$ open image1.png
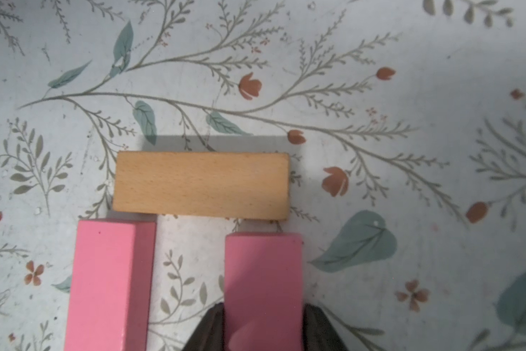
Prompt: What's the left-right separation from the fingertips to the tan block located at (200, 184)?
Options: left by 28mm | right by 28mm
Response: left by 28mm

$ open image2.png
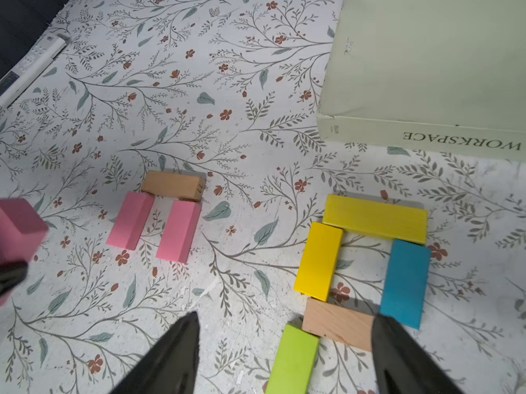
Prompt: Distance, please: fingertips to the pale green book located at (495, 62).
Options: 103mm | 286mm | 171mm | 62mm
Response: 286mm

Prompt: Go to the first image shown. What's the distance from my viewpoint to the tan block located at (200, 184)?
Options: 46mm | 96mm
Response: 96mm

